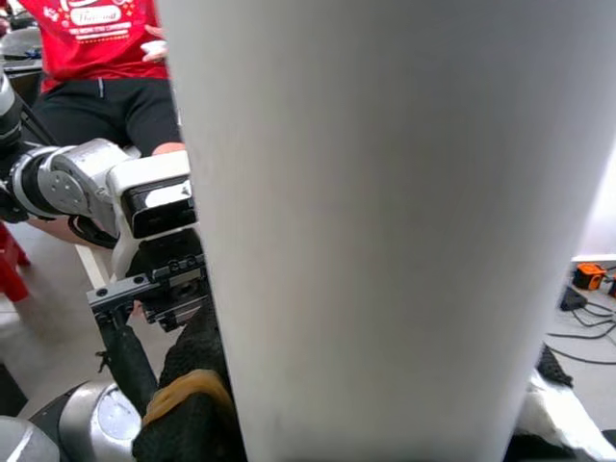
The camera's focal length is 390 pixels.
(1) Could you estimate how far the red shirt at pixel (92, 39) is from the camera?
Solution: roughly 93.6 cm
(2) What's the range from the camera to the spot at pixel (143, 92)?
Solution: roughly 94.2 cm
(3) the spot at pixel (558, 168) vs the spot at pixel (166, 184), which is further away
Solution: the spot at pixel (166, 184)
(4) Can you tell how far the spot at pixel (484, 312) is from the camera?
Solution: roughly 5.1 cm
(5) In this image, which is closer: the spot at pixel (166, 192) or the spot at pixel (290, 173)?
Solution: the spot at pixel (290, 173)
